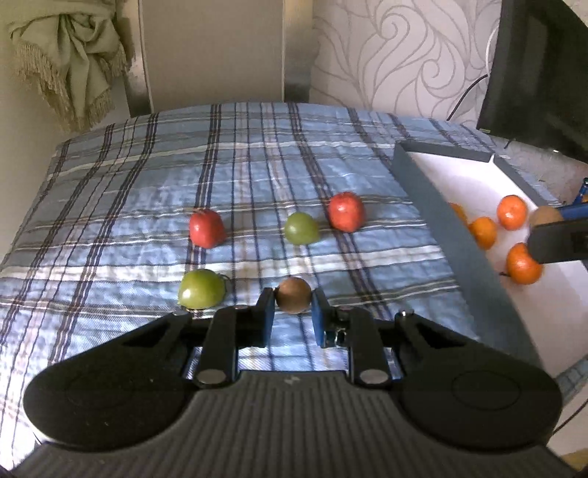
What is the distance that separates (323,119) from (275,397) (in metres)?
0.435

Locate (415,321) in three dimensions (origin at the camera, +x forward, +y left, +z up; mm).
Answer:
(86, -43, -32)

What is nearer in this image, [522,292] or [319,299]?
[319,299]

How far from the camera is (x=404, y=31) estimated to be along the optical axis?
0.466 meters

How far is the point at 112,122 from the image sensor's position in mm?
463

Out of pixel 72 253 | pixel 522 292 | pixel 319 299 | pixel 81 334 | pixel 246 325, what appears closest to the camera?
pixel 246 325

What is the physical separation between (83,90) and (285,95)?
0.401m

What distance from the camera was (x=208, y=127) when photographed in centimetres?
38.8

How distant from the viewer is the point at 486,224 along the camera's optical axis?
0.200 m

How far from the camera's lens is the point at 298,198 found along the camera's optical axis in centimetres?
27.5

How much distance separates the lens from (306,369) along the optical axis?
0.462 ft

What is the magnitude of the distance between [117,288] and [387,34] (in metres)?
0.668

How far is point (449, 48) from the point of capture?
488mm

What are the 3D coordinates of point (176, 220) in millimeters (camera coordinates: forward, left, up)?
(245, 111, 10)

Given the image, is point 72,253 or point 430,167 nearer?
point 72,253

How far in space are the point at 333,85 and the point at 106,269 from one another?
571 millimetres

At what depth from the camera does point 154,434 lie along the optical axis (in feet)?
0.124

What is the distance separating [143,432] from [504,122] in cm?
86.2

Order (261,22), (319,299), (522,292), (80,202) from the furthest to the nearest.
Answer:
(261,22), (80,202), (522,292), (319,299)

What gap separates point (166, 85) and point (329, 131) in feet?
1.155

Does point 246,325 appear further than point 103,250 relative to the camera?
No

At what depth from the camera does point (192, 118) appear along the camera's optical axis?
1.276 feet

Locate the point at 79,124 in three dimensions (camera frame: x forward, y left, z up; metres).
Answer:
(0.371, 0.404, 0.202)
